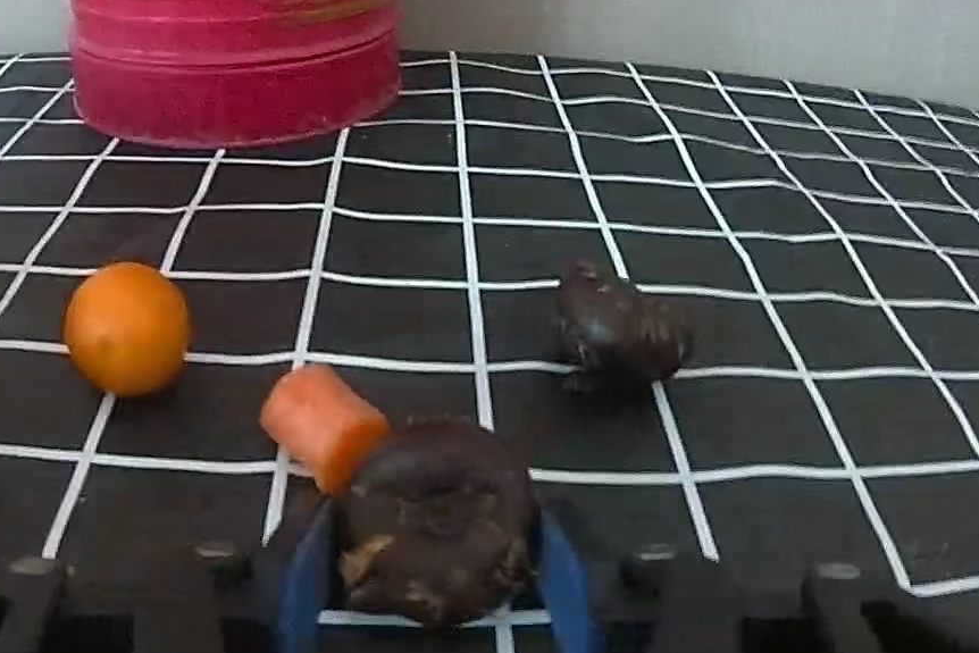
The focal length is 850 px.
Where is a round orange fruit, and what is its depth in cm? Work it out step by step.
Pixel: (128, 315)
Opposite edges: (127, 262), (127, 395)
Size in pixels = 395 - 262 = 133 px
Actual size: about 3.1 cm
Depth = focal length * actual size / size in pixels = 850 * 3.1 / 133 = 19.8 cm
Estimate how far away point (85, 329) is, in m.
0.182
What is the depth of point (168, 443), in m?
0.185
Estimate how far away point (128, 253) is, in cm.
24.9
